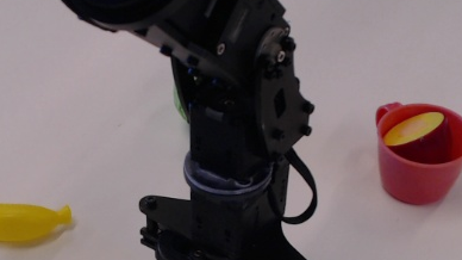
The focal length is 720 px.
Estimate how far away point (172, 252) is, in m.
0.372
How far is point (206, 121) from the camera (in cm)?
30.5
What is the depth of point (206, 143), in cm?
31.3
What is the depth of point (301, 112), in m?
0.315
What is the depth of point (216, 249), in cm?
34.8
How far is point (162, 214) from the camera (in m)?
0.370
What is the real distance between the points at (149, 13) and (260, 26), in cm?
5.3
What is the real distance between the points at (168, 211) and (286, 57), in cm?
11.8
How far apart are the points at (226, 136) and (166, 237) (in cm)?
9.2
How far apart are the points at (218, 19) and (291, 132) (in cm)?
8.1
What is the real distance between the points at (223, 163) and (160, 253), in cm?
8.0
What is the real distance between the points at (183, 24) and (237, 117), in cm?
6.1
